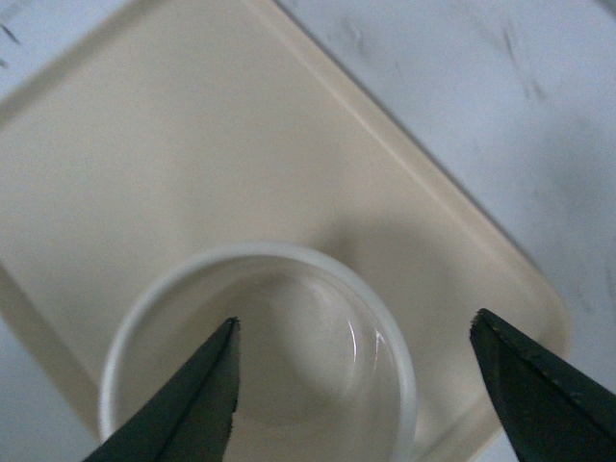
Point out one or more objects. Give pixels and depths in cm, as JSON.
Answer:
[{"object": "plate", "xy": [184, 144], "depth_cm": 22.6}]

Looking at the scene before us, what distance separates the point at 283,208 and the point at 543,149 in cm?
15.7

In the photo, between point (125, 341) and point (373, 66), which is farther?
point (373, 66)

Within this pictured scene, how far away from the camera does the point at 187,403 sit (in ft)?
0.239

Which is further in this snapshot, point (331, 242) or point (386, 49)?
point (386, 49)

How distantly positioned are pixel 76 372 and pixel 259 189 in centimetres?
14.0

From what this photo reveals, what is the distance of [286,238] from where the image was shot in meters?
0.215

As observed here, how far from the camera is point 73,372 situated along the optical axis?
0.666 ft

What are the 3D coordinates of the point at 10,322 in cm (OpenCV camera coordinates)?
(-16.2, 4.7, 20.6)

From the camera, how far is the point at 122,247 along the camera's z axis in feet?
0.705

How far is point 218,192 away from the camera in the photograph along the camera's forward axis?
221 millimetres

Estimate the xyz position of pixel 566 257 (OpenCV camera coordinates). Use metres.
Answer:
(0.145, 0.012, 0.213)

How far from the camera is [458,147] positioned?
0.226 m

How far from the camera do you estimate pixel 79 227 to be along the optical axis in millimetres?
217

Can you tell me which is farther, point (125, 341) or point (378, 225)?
point (378, 225)

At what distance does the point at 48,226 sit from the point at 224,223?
10.2cm

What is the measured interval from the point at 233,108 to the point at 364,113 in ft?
0.257

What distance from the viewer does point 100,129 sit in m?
0.228
